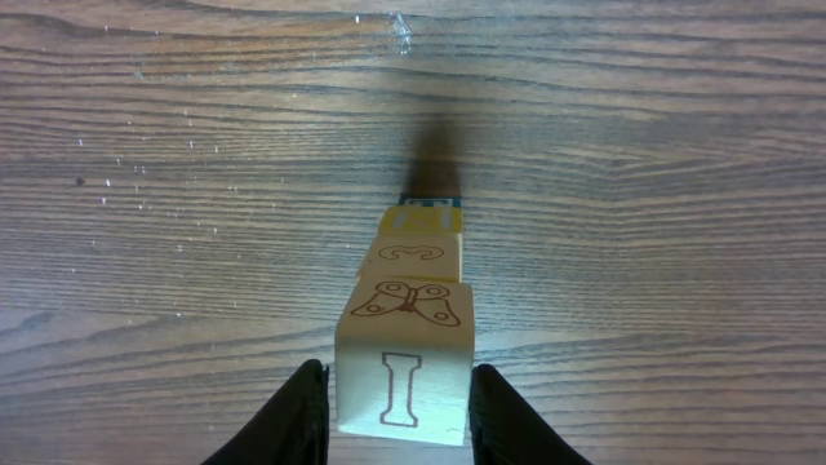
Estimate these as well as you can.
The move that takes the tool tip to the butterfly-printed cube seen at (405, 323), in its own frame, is 0.1 cm to the left, 1.3 cm up and 0.5 cm forward.
